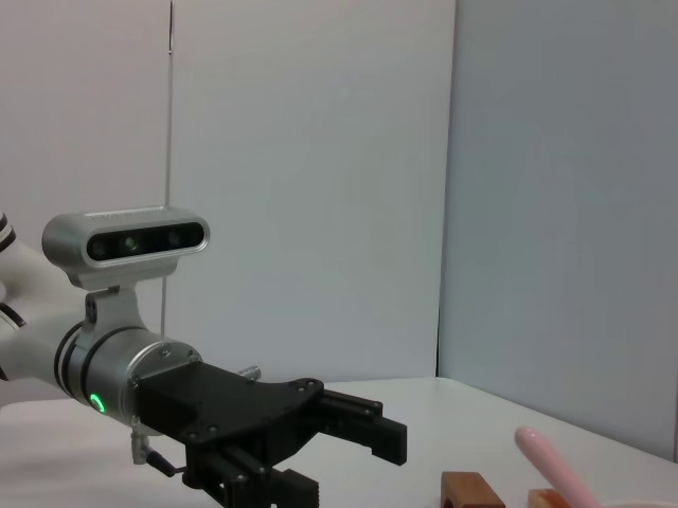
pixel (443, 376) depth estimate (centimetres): 96.8
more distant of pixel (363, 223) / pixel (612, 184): pixel (363, 223)
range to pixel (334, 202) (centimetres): 90.5
